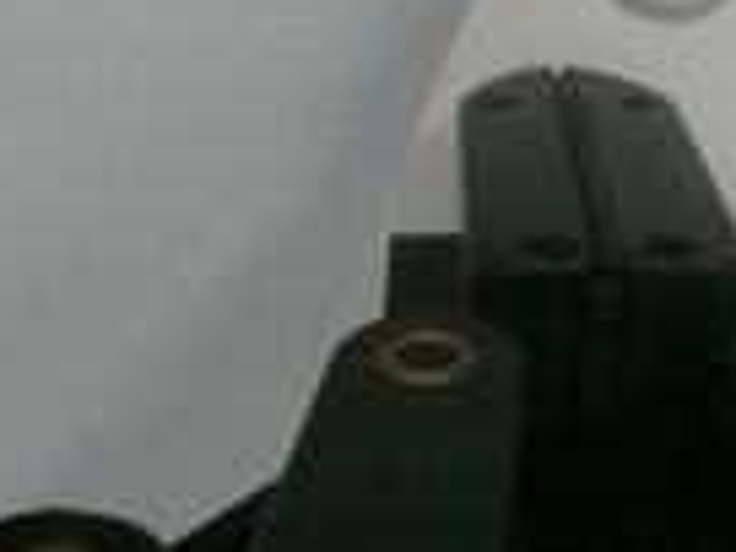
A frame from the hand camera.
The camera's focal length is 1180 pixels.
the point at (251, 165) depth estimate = 15.0 centimeters
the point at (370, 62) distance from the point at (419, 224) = 5.5 centimeters
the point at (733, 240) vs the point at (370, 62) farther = The point at (370, 62)
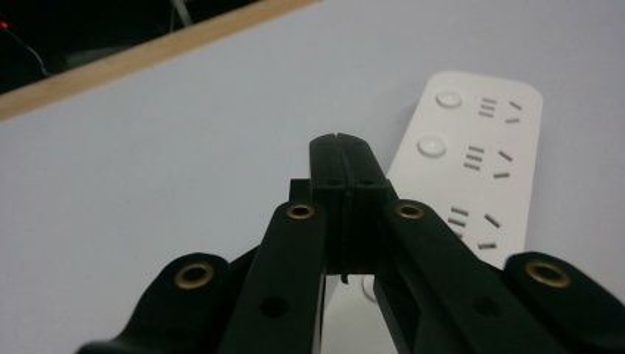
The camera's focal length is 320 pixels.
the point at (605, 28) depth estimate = 27.8 centimeters
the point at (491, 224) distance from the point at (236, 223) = 14.2 centimeters
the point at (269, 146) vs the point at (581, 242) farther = The point at (269, 146)
